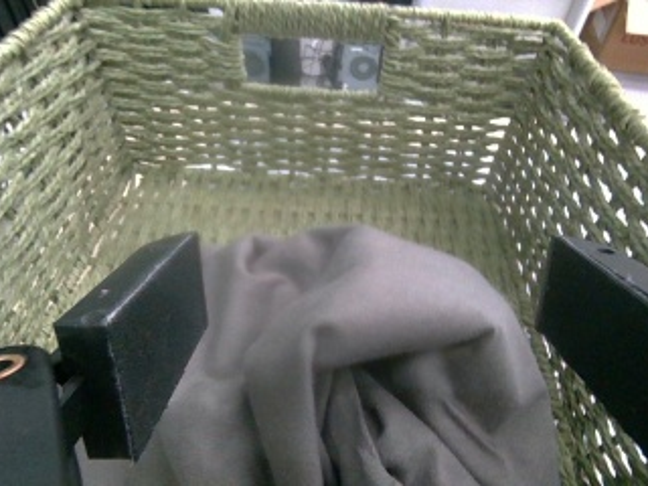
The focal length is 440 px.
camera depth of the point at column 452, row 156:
28.7cm
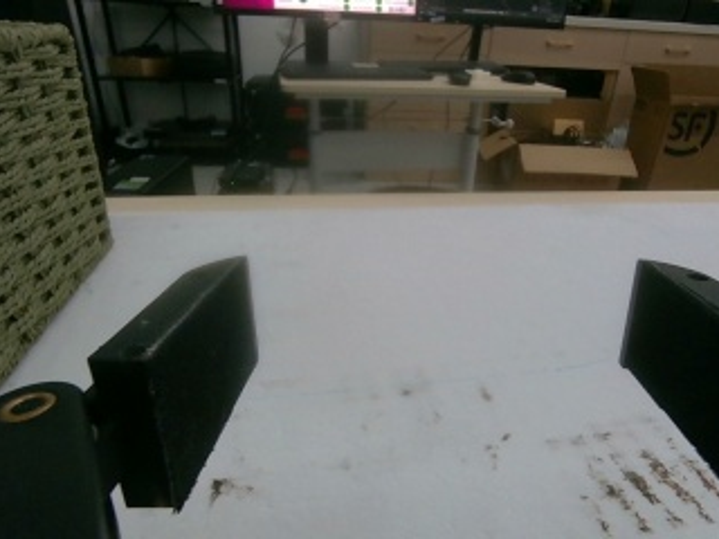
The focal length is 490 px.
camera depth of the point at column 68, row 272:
24.8cm
